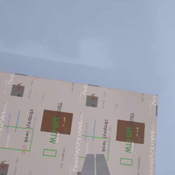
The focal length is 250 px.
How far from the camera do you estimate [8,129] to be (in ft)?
0.615

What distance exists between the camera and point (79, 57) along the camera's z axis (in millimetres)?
232

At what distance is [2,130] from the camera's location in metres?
0.187

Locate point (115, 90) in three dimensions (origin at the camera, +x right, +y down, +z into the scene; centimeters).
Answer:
(2.3, 0.3, 20.6)

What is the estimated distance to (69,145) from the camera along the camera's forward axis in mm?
190

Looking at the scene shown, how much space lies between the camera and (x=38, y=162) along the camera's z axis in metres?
0.184

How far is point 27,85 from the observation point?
19.8 cm

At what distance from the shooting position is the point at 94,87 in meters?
0.204

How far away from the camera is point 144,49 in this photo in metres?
0.243

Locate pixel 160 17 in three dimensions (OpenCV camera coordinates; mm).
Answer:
(74, -71, 255)

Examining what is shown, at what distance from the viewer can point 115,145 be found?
0.636 ft

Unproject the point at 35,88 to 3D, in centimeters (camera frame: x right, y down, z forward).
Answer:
(-4.0, 0.1, 19.8)

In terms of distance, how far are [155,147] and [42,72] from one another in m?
0.114

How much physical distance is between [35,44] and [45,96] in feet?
0.193
